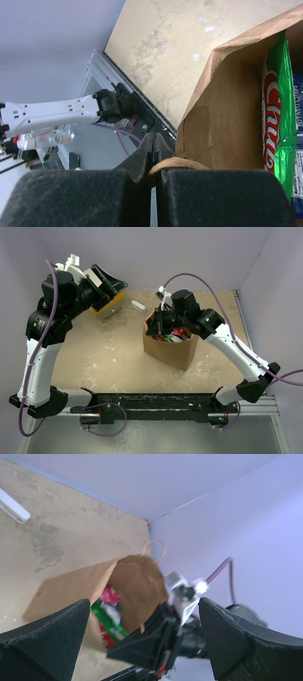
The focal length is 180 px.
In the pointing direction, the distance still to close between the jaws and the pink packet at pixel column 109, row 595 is 23 centimeters.
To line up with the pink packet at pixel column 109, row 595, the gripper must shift left.
